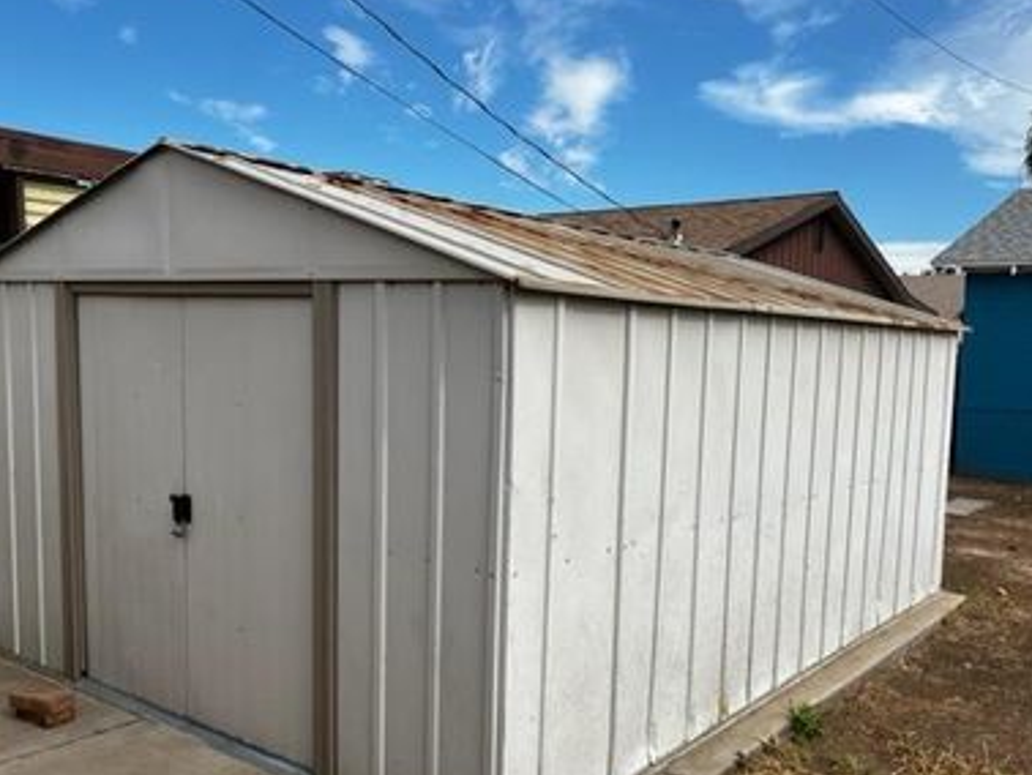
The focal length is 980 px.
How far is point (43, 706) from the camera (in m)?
4.137
